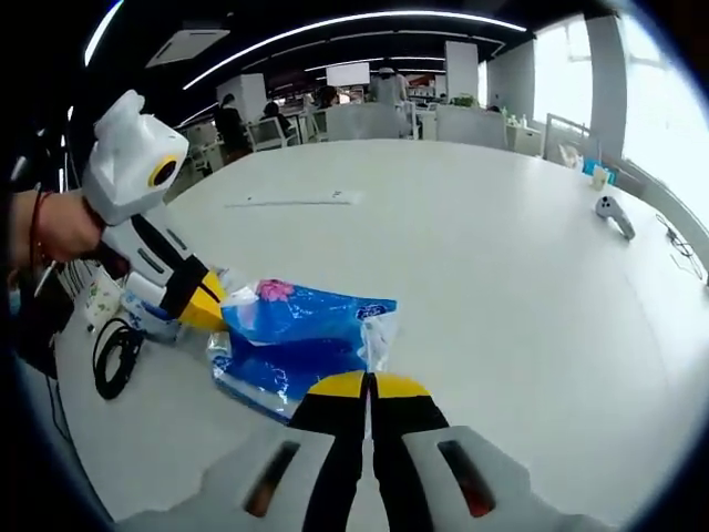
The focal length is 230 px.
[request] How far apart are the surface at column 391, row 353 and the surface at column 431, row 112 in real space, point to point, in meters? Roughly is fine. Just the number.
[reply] 3.0
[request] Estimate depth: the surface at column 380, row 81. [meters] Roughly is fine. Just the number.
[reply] 1.9
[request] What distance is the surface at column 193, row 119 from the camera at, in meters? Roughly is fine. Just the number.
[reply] 3.5
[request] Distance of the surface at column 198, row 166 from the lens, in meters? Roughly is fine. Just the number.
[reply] 3.4
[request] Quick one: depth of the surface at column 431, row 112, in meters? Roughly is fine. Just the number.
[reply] 2.3
